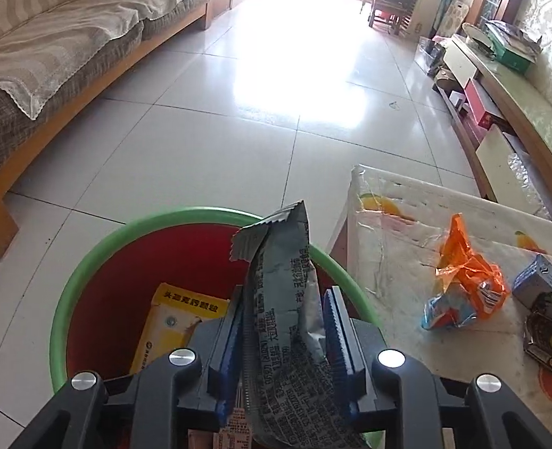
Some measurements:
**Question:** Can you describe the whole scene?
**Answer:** A black gripper reaches in from the bottom of the view, holding a crumpled grey wrapper over a red container with a green rim that has a yellow packet inside. To the right, a crumpled orange wrapper and other small items rest on a surface with a clear plastic cover. Behind them is a shiny tiled floor, with a cushioned wooden seat on the left and cluttered shelves on the right.

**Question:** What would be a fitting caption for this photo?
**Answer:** A robot gripper holds a grey wrapper over a red bowl with a green rim.

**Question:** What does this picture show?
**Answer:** It shows a black gripper with a grey plastic wrapper between its jaws, above a round red container in a room with a pale tiled floor.

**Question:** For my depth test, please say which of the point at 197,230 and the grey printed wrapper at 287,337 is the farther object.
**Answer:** the point at 197,230

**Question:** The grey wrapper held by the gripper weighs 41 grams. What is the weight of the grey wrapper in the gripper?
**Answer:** The grey wrapper weighs 41 grams.

